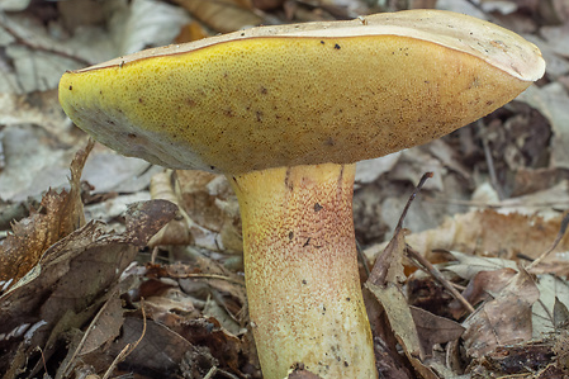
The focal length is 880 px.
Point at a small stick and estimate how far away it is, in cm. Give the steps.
Location: (439, 276)
Endpoints: (407, 246), (474, 311)
Apparent size = sqrt((474 - 407)^2 + (311 - 246)^2) = 93 px
Physical size ≈ 2.1 cm
Distance = focal length * physical size / apparent size = 880 * 2.1 / 93 = 19.9 cm
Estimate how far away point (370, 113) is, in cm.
15.7
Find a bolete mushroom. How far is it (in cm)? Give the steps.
Location: (303, 147)
Endpoints: (128, 155), (520, 37)
Apparent size = sqrt((520 - 128)^2 + (155 - 37)^2) = 409 px
Physical size ≈ 7.4 cm
Distance = focal length * physical size / apparent size = 880 * 7.4 / 409 = 15.9 cm
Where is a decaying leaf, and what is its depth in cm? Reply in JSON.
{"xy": [44, 292], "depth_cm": 18.1}
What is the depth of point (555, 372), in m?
0.169
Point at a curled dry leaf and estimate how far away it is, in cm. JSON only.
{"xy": [499, 235], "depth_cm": 24.5}
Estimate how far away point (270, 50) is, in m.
0.143
